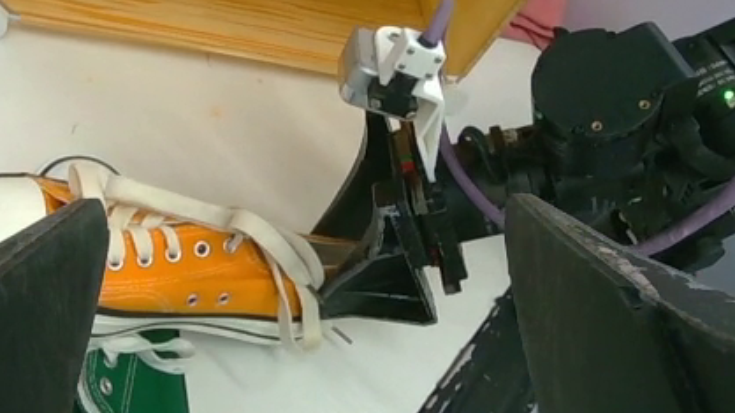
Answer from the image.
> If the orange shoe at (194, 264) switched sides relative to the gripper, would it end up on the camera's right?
yes
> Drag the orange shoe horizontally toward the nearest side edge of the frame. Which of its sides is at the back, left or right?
right
